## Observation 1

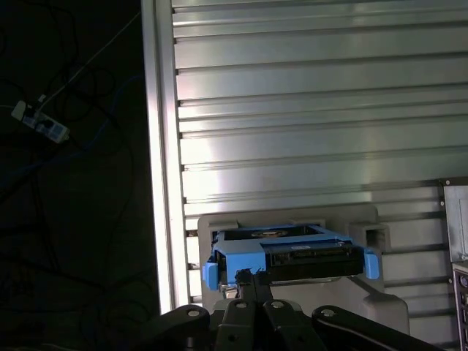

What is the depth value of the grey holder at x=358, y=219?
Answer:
approximately 347 mm
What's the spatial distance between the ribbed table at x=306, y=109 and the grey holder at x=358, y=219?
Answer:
approximately 146 mm
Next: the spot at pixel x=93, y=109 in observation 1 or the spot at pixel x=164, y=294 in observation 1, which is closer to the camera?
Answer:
the spot at pixel x=164, y=294 in observation 1
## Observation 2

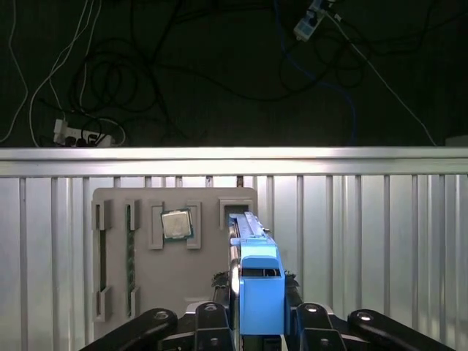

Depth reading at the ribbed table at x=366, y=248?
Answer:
approximately 387 mm
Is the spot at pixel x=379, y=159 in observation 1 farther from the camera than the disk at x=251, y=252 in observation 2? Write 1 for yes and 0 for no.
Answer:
1
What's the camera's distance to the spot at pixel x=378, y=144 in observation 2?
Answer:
approximately 1202 mm
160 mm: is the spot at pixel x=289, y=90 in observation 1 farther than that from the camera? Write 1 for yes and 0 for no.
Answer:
1
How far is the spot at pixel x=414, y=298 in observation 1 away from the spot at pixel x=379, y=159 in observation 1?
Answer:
approximately 174 mm
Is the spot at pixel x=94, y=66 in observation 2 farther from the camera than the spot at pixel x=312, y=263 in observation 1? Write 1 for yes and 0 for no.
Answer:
1
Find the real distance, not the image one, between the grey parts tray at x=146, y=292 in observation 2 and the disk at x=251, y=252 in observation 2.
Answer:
approximately 276 mm
